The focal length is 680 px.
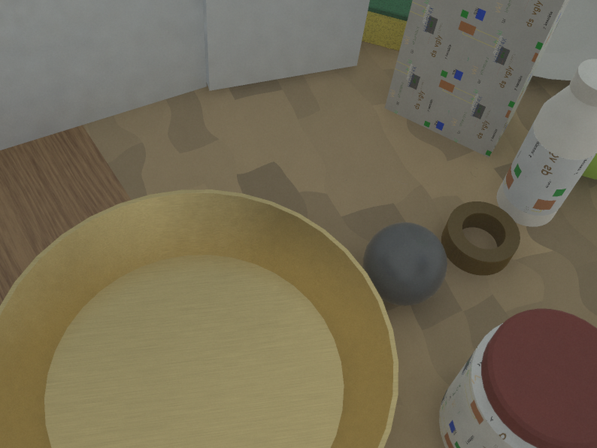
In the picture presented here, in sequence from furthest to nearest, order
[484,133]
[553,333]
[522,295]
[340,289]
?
[484,133] > [522,295] > [340,289] > [553,333]

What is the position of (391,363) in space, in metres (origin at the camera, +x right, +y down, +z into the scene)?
(0.055, 0.083, 0.405)

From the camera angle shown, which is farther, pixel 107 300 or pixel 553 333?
pixel 107 300

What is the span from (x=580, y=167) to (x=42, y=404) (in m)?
0.383

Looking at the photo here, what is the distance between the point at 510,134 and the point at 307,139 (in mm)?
174

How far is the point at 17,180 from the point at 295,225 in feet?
0.715

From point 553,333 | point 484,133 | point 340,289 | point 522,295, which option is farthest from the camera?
point 484,133

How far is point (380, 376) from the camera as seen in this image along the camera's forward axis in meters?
0.409

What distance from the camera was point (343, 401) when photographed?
43.0 cm

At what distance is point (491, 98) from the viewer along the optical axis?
0.518 metres

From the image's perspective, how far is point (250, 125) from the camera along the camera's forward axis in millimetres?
562

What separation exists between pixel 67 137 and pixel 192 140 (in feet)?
0.322

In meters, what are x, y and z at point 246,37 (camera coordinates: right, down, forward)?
(-0.041, -0.148, 0.542)

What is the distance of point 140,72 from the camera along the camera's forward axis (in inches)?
21.05

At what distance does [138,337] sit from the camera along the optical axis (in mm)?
444

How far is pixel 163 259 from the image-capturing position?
1.569 feet

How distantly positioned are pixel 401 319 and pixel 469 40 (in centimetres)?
20.7

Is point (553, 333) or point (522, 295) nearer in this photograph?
point (553, 333)

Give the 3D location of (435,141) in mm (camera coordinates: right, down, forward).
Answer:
(114, -69, 569)

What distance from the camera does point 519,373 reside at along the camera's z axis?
351 millimetres

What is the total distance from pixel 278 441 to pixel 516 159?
0.866ft

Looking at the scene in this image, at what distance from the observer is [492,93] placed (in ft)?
1.690
